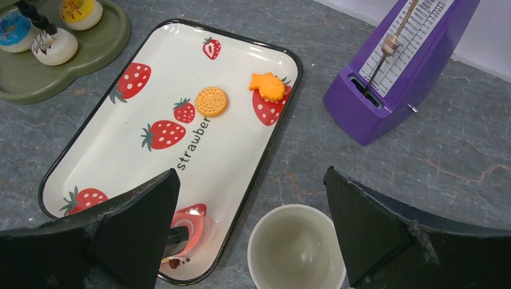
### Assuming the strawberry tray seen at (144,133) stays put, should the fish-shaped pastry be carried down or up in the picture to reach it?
Down

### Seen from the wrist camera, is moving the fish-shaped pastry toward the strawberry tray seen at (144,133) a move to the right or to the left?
Left

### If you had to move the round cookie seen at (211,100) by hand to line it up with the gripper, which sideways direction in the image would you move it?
Right

